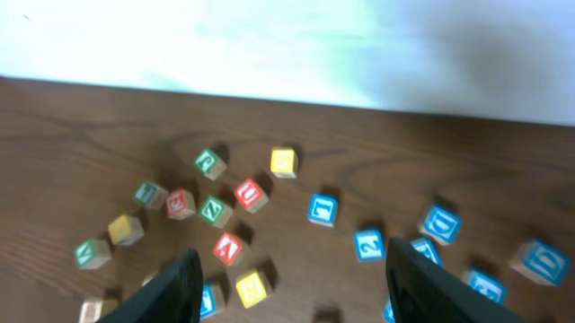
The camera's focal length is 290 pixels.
Q1. For this image, determine the depth of the spot at <505, 256>. A rough figure will do.
A1. 32 centimetres

Q2. How do the spot at <125, 284> and the spot at <496, 104> compare, which is closer to the camera?
A2. the spot at <496, 104>

Q3. Need depth of the spot at <178, 52> from the camera. A rough figure will do.
A3. 41 centimetres

